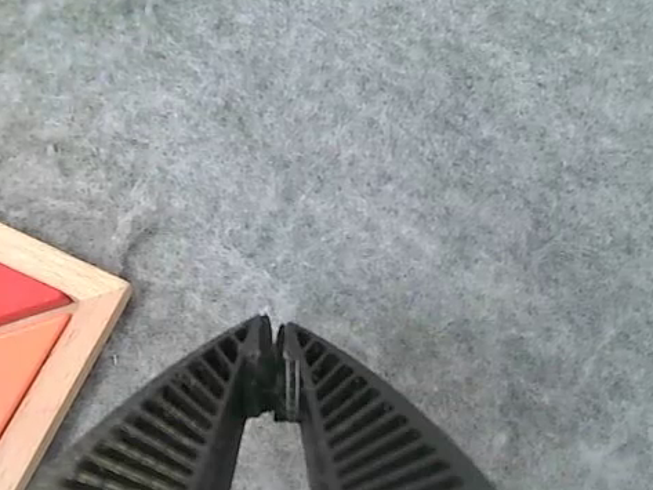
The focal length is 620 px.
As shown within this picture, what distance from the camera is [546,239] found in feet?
0.703

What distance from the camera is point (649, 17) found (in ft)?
0.841

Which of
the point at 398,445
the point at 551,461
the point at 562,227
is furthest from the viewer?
the point at 562,227

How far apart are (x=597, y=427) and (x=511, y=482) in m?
0.034

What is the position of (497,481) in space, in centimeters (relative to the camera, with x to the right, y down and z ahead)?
(5.0, 7.0, 18.5)

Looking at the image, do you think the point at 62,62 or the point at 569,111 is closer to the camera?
the point at 62,62

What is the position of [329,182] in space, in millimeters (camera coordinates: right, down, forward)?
(1, -21, 206)

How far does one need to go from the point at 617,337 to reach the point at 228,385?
148mm

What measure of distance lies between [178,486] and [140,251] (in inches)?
4.28

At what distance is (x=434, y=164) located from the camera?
0.216m

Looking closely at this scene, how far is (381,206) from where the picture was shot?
8.13 inches

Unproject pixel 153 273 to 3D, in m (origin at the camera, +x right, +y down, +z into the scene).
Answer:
(-0.051, 0.009, 0.185)

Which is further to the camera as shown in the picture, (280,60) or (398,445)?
(280,60)

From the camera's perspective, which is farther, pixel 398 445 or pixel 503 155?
pixel 503 155

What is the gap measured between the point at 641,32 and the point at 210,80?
17.5 cm

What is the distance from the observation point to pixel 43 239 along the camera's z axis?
7.21 inches

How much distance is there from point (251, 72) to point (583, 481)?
0.168m

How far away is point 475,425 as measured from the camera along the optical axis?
18.9cm

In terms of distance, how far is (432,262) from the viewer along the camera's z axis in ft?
0.667

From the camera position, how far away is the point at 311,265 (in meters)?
0.195

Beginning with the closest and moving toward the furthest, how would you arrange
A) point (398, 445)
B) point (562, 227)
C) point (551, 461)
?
point (398, 445), point (551, 461), point (562, 227)

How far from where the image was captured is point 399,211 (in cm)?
20.7

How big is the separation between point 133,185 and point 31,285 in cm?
4.2
